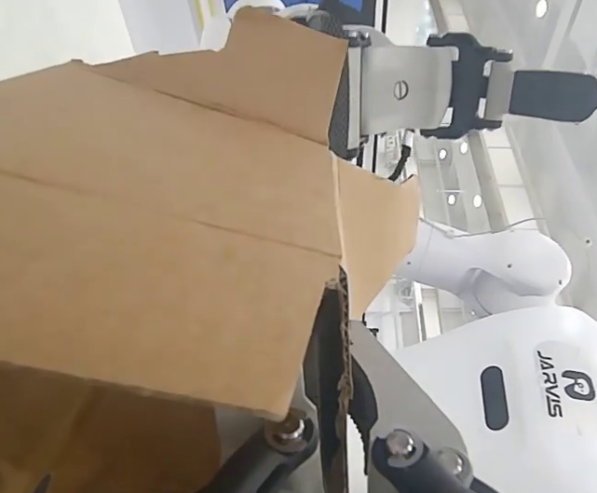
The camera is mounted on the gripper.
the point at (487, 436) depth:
385 mm
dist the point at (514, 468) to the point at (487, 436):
38 mm
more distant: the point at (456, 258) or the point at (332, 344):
the point at (456, 258)
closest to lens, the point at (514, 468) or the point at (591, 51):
the point at (514, 468)
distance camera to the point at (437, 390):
448 mm
